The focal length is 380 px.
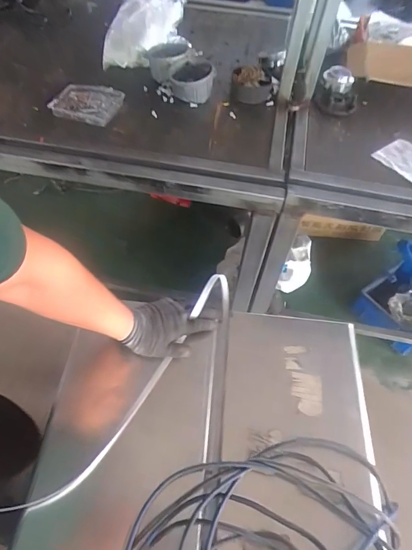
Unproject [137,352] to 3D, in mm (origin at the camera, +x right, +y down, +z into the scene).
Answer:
(-126, 142, 692)

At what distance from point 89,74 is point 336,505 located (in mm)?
1340

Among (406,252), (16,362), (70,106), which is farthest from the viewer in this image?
(406,252)

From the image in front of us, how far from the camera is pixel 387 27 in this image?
1.334 metres

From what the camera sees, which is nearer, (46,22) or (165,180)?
(165,180)

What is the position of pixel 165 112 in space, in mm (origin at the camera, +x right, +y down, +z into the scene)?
(-118, -469, 1081)

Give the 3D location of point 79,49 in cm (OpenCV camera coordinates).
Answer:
(-44.7, -79.1, 132.0)

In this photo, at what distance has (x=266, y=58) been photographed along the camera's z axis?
1.180m

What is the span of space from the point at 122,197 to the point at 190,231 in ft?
1.327

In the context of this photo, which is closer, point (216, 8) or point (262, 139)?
point (262, 139)

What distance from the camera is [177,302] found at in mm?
748

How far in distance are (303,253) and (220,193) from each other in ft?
1.796

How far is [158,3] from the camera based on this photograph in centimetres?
133.8

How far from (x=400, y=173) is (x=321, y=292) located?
671mm

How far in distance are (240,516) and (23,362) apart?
922 millimetres

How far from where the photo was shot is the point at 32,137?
0.981 m

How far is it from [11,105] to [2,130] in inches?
3.96

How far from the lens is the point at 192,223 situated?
186.4cm

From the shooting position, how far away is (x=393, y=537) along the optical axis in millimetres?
560

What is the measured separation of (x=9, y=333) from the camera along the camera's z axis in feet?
4.136

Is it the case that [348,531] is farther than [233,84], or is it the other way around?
[233,84]

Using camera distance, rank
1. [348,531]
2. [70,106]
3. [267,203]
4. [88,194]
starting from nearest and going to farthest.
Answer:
[348,531] < [267,203] < [70,106] < [88,194]

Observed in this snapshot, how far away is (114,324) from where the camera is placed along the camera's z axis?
2.047ft
